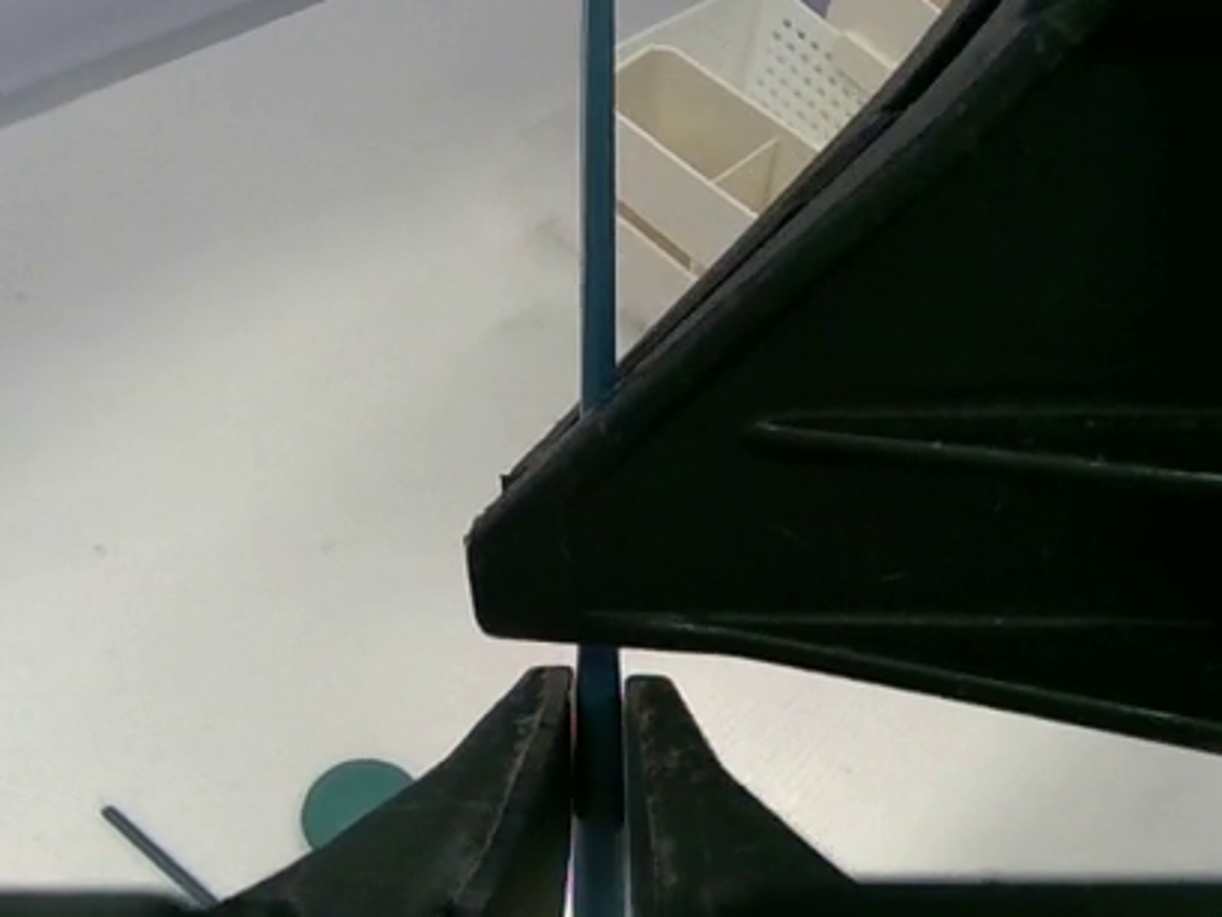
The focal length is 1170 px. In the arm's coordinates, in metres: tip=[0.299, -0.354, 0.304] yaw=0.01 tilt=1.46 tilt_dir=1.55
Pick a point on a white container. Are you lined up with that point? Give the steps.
White container: at (745, 114)
Spot straight below the gripper: (598, 697)
Gap right in the picture ≈ 0.073 m
Gap up in the picture ≈ 0.310 m
Picture right, in the arm's axes = (cos(yaw), sin(yaw)) = (cos(0.01), sin(0.01)) = (1.000, 0.010)
Picture up, in the arm's axes = (-sin(yaw), cos(yaw)) = (-0.010, 1.000)
Move = gap right × picture right + gap up × picture up = 0.073 × (1.000, 0.010) + 0.310 × (-0.010, 1.000) = (0.070, 0.311) m
Target = tip + move = (0.299, -0.354) + (0.070, 0.311) = (0.369, -0.043) m
Length of the move = √(0.070² + 0.311²) = 0.319 m
Lined up (within 0.02 m)? 0.319 ≥ 0.02, so no
